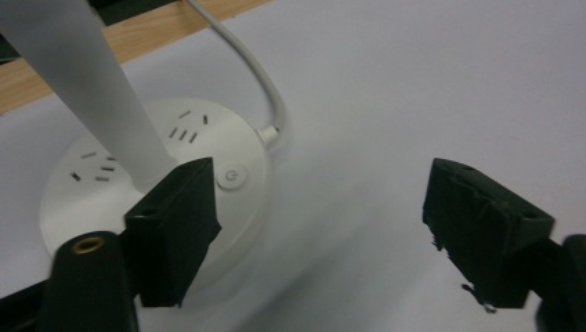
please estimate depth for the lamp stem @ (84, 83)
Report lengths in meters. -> approximately 0.10 m
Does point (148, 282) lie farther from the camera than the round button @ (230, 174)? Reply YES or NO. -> NO
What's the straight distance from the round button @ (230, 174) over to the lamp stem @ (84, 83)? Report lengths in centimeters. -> approximately 8 cm
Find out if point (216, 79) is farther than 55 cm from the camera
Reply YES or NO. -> NO
